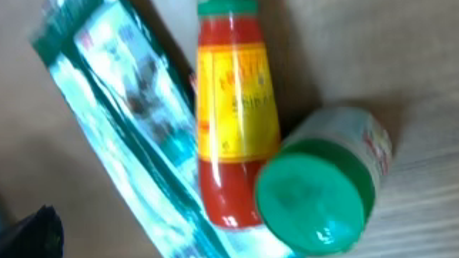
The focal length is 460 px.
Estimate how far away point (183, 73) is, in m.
0.366
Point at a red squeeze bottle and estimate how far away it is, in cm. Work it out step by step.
Position in the image: (237, 107)
Endpoints: (198, 91), (270, 89)
Span in pixels = √((270 − 198)² + (91 − 89)²) = 72 px
Physical span ≈ 4.8 cm
Depth = focal length × physical span ÷ span in pixels = 460 × 4.8 ÷ 72 = 30.7 cm
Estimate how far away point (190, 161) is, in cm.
37.3
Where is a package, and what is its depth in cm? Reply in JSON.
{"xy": [120, 83], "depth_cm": 37.3}
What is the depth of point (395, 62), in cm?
30.2
